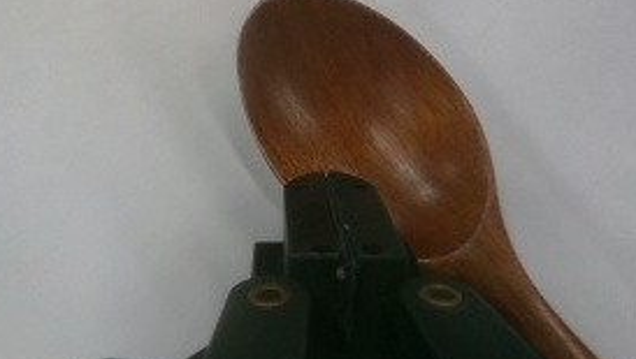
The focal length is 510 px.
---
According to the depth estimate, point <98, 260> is 0.10 m from the camera.
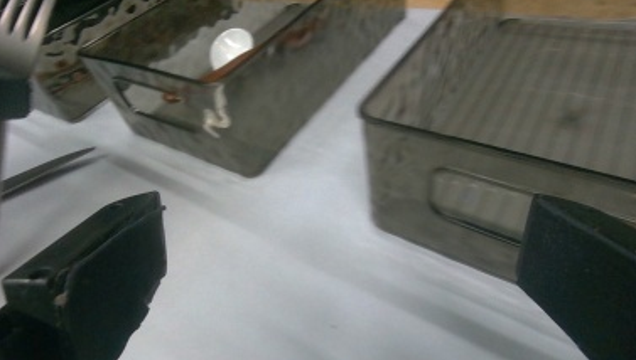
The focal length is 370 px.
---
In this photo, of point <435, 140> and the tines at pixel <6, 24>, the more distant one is the tines at pixel <6, 24>.
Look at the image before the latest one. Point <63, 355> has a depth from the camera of 0.10 m.
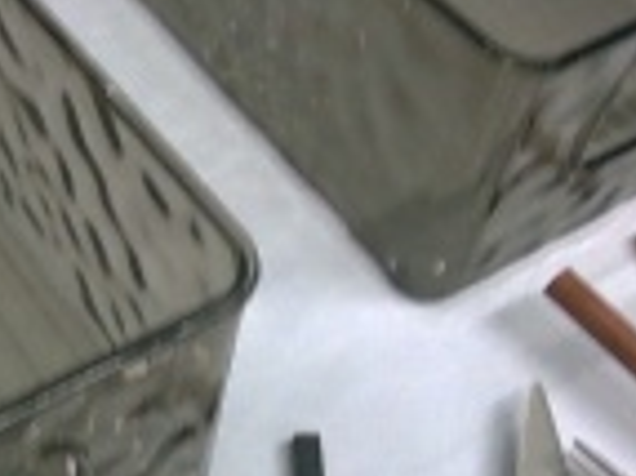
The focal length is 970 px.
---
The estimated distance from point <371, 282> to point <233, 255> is 0.10 m.
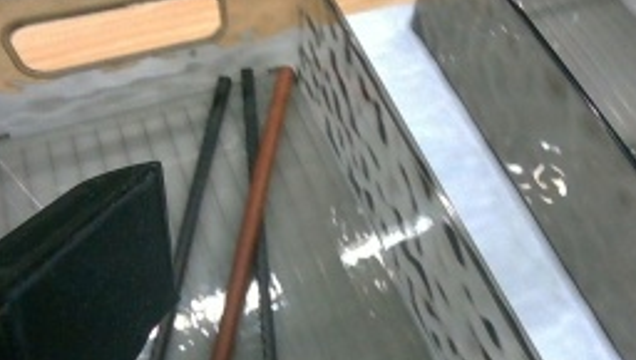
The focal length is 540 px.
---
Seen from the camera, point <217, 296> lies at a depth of 0.22 m.
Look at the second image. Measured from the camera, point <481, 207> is 0.15 m away.
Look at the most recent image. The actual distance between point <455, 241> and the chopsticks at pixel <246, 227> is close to 0.10 m.
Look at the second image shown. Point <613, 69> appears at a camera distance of 0.26 m.
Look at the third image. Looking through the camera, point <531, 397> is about 0.23 m away.
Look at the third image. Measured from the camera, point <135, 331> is 0.20 m away.
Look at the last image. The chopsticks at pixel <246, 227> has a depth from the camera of 0.23 m.
